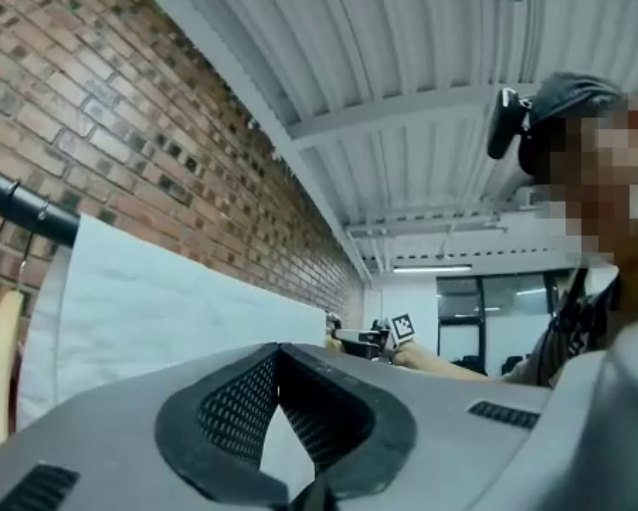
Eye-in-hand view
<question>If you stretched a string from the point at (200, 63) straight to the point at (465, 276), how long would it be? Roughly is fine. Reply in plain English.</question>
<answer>Straight line: 5.1 metres.</answer>
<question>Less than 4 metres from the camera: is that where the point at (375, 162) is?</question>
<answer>Yes</answer>
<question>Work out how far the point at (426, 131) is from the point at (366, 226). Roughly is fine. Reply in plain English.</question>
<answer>approx 1.2 metres</answer>
